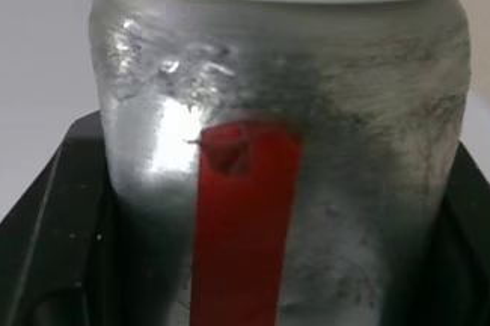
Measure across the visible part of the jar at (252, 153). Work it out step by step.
True size ≈ 3.7 cm
Edges: (108, 147), (449, 163)
Apparent size = √((449 − 108)² + (163 − 147)²) = 341 px
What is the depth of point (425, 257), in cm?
6.9
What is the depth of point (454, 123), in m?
0.063
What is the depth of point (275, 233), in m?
0.060
